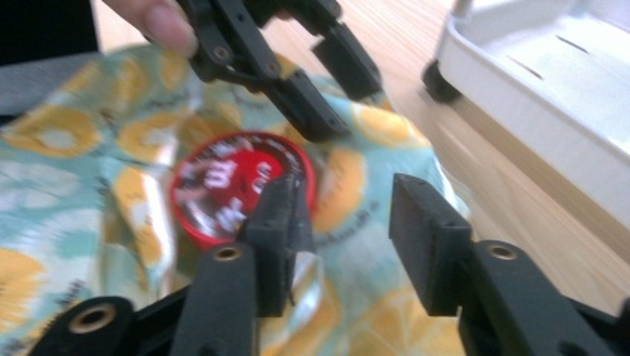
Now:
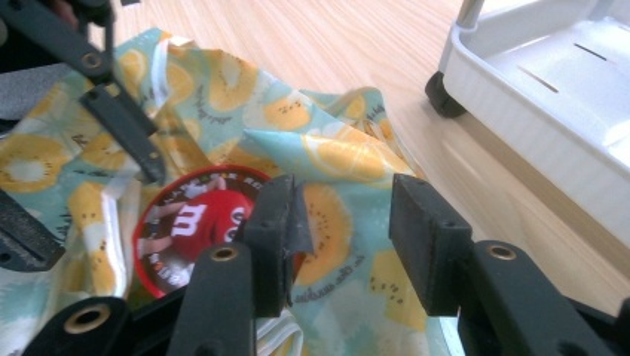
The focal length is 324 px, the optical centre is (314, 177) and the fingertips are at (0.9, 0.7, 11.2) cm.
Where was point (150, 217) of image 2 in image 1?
[185, 173]
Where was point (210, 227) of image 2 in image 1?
[239, 180]
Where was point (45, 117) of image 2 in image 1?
[78, 92]
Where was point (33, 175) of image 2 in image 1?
[65, 143]
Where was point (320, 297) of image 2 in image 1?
[341, 240]
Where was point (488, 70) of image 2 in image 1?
[484, 57]
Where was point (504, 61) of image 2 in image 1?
[495, 50]
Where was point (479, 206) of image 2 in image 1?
[472, 182]
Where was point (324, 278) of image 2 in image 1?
[341, 222]
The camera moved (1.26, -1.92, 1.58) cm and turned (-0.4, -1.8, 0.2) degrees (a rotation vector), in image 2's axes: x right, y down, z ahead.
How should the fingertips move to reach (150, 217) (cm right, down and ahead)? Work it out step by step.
Same point in image 1: (185, 173)
Lens distortion: small
Without the rotation = (185, 173) rotated by (0.4, 1.8, -0.2) degrees = (197, 171)
Parallax in x = 197 - 150 = 47 px
Pixels from centre = 197 - 314 = -117 px
Depth = (focal length * move right - pixels from centre * move ahead) / parallax = (324 * 1.26 - (-117) * 1.58) / 47 = (408.24 - (-184.86)) / 47 = 593.1 / 47 = 12.6 cm
Right of the camera = (x - centre x) * depth / focal length = (150 - 314) * 12.6 / 324 = -6.4 cm
Down from the camera = (y - centre y) * depth / focal length = (217 - 177) * 12.6 / 324 = 1.6 cm
From the fingertips = (right, down, depth) - fingertips = (-6.4, 1.6, 12.6) - (0.9, 0.7, 11.2) = (-7.3, 0.9, 1.4) cm
Between the fingers? no
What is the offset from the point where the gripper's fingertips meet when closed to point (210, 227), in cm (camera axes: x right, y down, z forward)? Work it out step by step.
Same point in image 1: (239, 180)
Lens distortion: small
Without the rotation = (239, 180) rotated by (0.4, 1.8, -0.2) degrees = (250, 178)
Parallax in y = 178 - 227 = -49 px
Pixels from centre = 178 - 177 = 1 px
Depth = (focal length * move down - pixels from centre * move ahead) / parallax = (324 * (-1.92) - 1 * 1.58) / (-49) = (-622.08 - 1.58) / (-49) = -623.66 / (-49) = 12.7 cm
Right of the camera = (x - centre x) * depth / focal length = (210 - 314) * 12.7 / 324 = -4.1 cm
Down from the camera = (y - centre y) * depth / focal length = (227 - 177) * 12.7 / 324 = 2.0 cm
From the fingertips = (right, down, depth) - fingertips = (-4.1, 2.0, 12.7) - (0.9, 0.7, 11.2) = (-5.0, 1.3, 1.5) cm
Between the fingers? maybe
